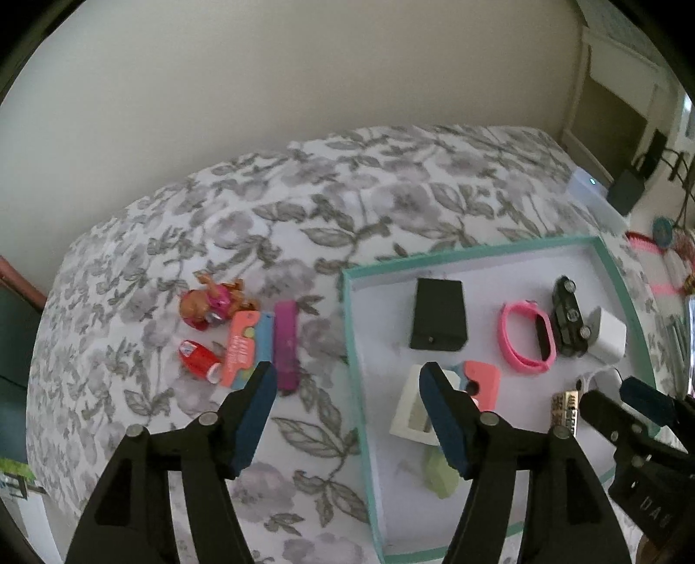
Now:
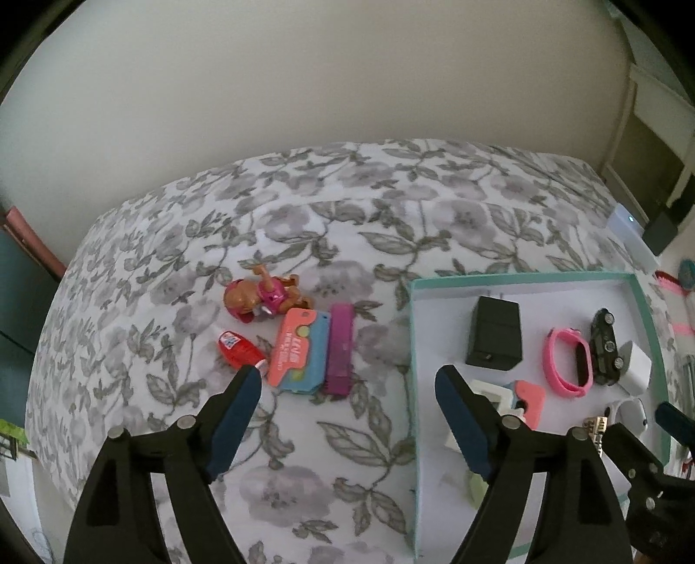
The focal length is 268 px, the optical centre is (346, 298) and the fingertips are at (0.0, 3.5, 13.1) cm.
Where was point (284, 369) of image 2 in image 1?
[234, 370]
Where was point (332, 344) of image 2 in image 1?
[278, 342]
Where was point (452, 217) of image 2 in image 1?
[392, 202]
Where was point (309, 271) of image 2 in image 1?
[254, 274]
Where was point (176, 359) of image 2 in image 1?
[147, 372]
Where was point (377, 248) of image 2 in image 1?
[318, 243]
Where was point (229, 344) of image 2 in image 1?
[187, 352]
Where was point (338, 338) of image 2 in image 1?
[282, 335]
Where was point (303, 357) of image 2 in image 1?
[250, 357]
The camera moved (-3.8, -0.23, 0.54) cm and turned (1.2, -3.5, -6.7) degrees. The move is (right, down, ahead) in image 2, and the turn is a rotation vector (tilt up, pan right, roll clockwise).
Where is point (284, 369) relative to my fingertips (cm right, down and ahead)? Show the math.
Match in image 1: (234, 370)
Lens distortion: too large to triangulate
Depth ≈ 20.0 cm
Right of the camera ≈ -4.9 cm
Down from the camera ≈ 5.6 cm
From the fingertips = (right, down, depth) − fingertips = (-4.9, 5.6, 20.0) − (0.0, 3.5, 13.1) = (-4.9, 2.1, 6.9) cm
Between the fingers? no
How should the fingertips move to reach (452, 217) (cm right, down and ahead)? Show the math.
Match in image 1: (392, 202)
Lens distortion: too large to triangulate
Depth ≈ 27.0 cm
Right of the camera ≈ 11.7 cm
Down from the camera ≈ -8.9 cm
From the fingertips = (right, down, depth) − fingertips = (11.7, -8.9, 27.0) − (0.0, 3.5, 13.1) = (11.7, -12.4, 13.9) cm
Between the fingers? no
